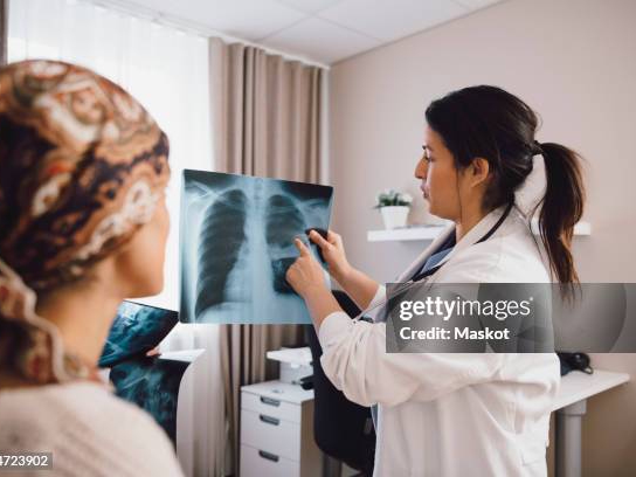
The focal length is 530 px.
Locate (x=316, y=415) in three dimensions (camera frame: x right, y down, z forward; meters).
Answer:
(-0.01, 0.67, 2.01)

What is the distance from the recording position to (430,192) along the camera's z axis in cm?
112

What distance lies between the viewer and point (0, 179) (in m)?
0.40

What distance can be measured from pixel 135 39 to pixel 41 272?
2389 mm

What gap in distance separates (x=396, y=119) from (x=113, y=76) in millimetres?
1456

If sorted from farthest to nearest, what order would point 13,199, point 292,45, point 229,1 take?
point 292,45, point 229,1, point 13,199

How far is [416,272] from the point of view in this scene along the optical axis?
3.96ft

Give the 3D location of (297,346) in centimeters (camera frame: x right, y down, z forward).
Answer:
(-11, 60, 294)

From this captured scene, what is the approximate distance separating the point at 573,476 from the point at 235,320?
149 centimetres

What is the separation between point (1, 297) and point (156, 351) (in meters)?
0.85

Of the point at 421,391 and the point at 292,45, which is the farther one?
the point at 292,45

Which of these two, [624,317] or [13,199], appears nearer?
[13,199]

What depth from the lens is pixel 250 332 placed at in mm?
2791

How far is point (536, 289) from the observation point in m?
1.01

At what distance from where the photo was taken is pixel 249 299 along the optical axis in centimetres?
129

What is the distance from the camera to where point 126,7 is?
246cm

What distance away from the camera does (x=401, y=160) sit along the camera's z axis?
2.90 metres

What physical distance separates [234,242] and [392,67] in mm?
2026

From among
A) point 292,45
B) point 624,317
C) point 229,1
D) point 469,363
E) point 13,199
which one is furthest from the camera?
point 292,45

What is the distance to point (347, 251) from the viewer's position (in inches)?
126

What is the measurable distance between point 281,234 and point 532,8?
181 cm

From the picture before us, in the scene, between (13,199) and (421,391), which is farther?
(421,391)

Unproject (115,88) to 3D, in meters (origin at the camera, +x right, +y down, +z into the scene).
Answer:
(-0.17, -0.13, 0.46)
